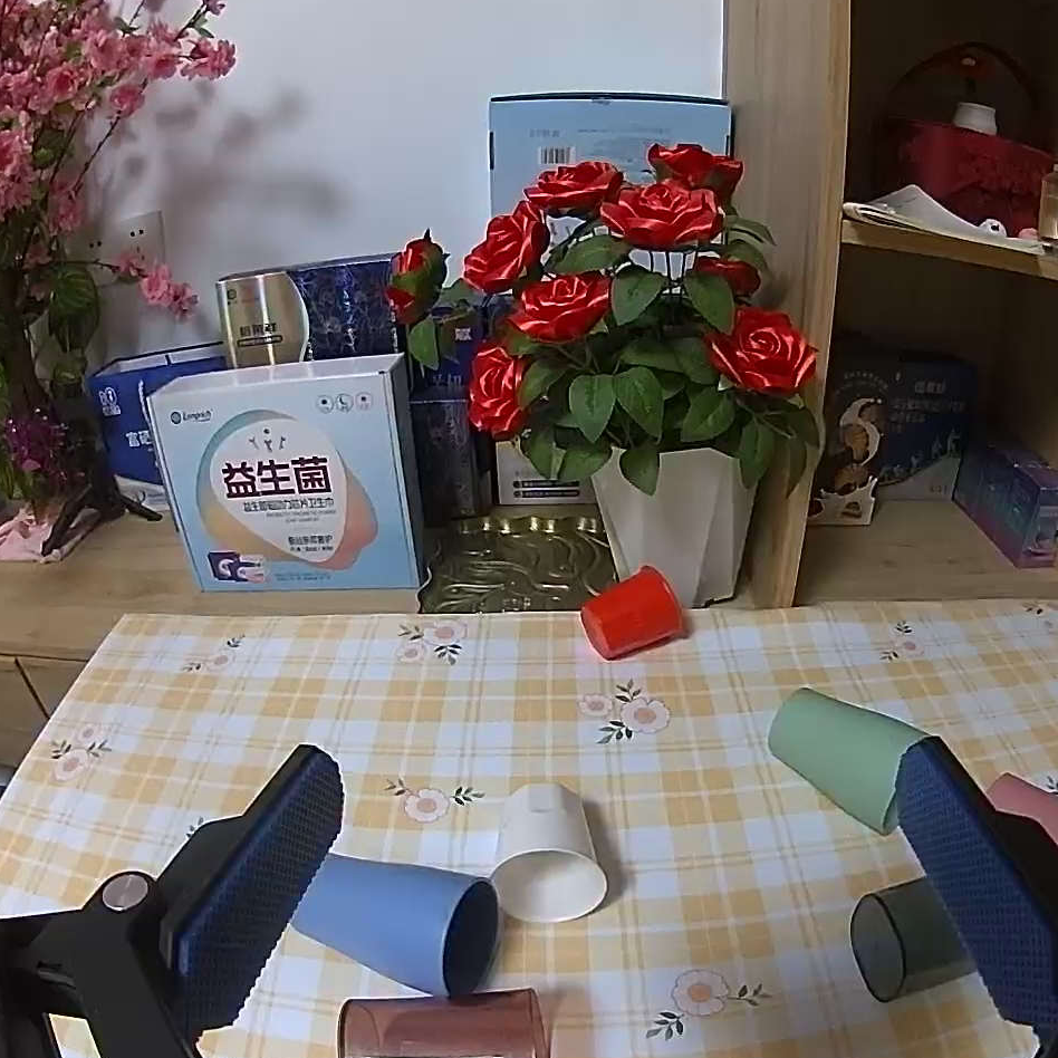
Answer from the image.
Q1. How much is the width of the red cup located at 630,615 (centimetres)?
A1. about 7.9 centimetres

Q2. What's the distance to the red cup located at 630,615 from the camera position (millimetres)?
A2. about 555 millimetres

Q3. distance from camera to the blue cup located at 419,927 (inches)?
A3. about 11.1 inches

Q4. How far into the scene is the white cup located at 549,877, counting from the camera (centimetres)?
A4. about 35.2 centimetres

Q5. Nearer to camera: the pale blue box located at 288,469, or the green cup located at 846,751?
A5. the green cup

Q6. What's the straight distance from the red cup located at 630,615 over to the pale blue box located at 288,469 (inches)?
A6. about 14.3 inches

